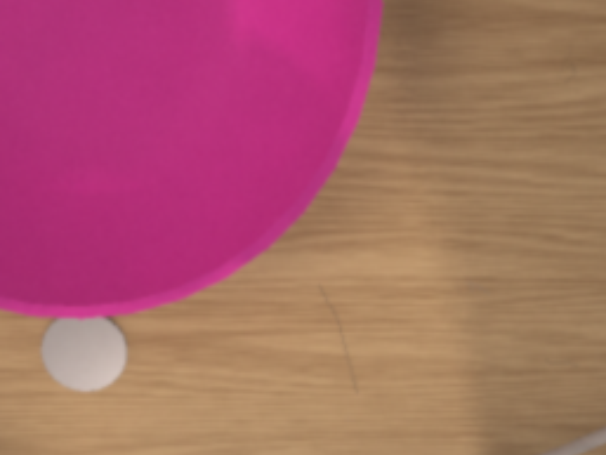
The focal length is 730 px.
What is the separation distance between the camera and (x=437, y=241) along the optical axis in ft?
0.703

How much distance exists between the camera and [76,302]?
165mm

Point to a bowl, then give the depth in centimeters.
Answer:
[55, 55], 18.6 centimeters

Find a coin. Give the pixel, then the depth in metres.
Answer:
[83, 352], 0.205 metres

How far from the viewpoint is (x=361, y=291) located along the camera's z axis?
0.214 meters

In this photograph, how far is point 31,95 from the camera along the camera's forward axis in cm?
18.7

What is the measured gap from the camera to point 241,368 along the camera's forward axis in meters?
0.214

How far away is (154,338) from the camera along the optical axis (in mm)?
209
